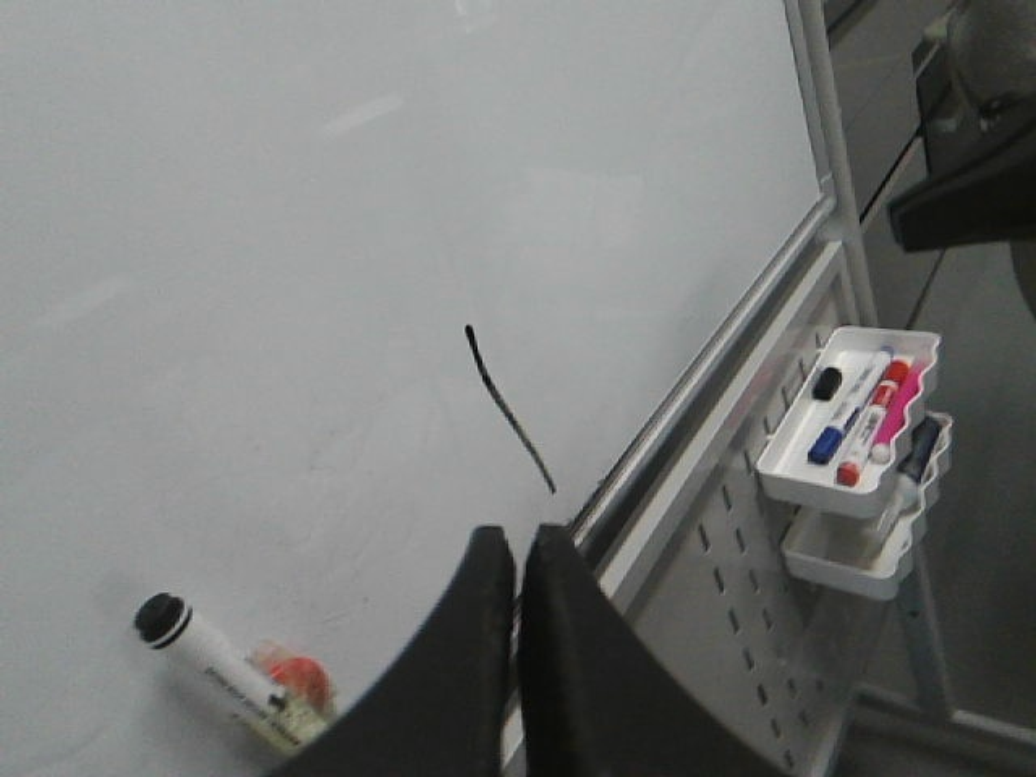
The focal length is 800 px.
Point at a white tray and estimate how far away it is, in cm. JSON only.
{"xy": [789, 478], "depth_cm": 57.3}
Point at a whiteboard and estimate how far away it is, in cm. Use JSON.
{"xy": [267, 203], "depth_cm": 27.7}
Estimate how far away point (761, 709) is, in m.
0.613
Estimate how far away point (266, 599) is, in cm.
28.2
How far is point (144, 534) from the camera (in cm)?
24.9
